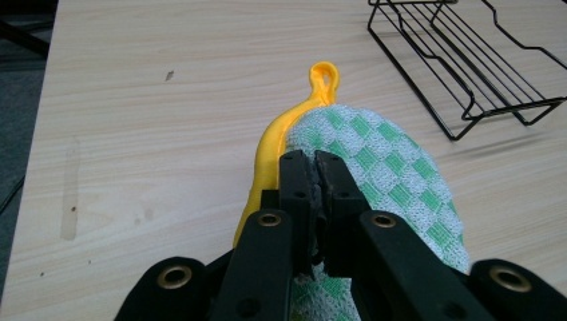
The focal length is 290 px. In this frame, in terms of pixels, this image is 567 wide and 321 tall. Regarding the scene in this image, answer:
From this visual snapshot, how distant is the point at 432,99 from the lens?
32.7 cm

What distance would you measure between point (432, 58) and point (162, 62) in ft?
1.058

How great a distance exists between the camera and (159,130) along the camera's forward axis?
25.4 cm

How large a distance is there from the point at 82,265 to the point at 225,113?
0.163 meters

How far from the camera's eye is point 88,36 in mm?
308

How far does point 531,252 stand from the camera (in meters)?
0.238

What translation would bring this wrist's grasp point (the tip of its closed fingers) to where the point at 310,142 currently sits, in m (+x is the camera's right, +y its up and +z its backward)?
(0.002, 0.015, -0.020)

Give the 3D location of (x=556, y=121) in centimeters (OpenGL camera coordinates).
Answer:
(32.3, 4.6, -33.7)

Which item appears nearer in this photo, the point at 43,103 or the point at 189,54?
the point at 43,103

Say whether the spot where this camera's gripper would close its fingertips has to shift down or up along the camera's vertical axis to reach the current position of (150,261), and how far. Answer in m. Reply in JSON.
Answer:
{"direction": "down", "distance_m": 0.062}

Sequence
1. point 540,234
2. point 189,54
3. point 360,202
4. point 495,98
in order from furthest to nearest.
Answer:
point 495,98
point 189,54
point 540,234
point 360,202

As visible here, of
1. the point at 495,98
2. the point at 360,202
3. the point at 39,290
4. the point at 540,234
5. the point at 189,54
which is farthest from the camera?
the point at 495,98

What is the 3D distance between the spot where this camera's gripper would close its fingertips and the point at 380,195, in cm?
3.3

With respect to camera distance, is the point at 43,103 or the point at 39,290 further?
the point at 43,103

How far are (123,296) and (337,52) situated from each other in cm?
32.4

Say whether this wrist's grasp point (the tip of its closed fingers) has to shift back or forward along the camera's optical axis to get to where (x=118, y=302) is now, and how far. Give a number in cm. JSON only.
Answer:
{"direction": "forward", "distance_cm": 6.7}

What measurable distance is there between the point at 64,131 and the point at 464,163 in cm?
36.5

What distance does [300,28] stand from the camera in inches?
14.55

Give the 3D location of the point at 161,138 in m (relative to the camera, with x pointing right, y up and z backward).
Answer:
(-0.105, 0.019, -0.250)

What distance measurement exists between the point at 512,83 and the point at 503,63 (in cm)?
4.1

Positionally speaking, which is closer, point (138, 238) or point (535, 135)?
point (138, 238)

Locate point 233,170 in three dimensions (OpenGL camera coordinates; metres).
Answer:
(-0.041, -0.009, -0.242)

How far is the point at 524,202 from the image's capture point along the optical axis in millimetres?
266

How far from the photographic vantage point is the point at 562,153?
309mm

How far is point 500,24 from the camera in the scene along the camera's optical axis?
452 millimetres

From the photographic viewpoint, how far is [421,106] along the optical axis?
320mm

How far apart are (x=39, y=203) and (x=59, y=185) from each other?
0.68 inches
